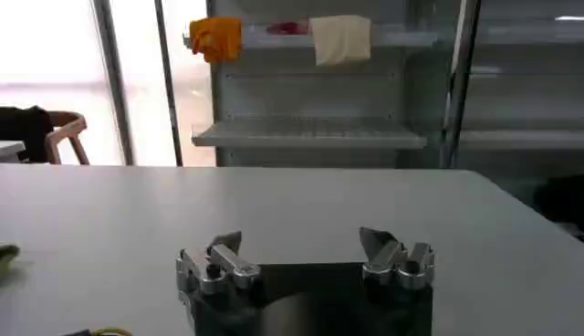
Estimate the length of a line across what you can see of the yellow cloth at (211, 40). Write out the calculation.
Physical size ≈ 18.0 cm
Edges: (191, 40), (240, 40)
Size in pixels = 240 − 191 = 49 px
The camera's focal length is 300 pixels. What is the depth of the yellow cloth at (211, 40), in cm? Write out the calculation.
Distance = focal length × physical size ÷ size in pixels = 300 × 18.0 ÷ 49 = 110.2 cm
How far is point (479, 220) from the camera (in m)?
0.417
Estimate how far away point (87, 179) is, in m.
0.584
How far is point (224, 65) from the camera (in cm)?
145.3
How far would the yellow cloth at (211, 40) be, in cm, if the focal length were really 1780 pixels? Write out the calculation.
Distance = focal length × physical size ÷ size in pixels = 1780 × 18.0 ÷ 49 = 653.9 cm
